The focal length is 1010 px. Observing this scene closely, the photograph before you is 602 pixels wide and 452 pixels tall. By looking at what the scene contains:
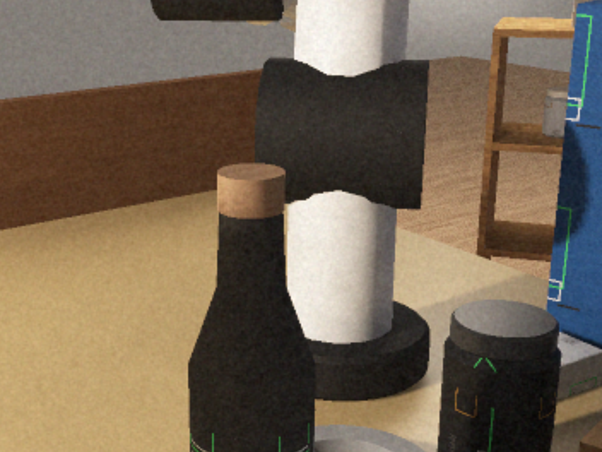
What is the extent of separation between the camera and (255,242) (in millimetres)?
439

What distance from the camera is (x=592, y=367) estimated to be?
2.488ft

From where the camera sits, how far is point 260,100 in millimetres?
701

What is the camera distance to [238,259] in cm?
44.1

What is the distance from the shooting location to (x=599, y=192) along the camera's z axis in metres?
0.793

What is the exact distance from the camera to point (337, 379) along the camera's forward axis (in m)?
0.726

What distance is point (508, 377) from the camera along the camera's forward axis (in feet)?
1.904

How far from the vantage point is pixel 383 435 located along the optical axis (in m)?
0.641
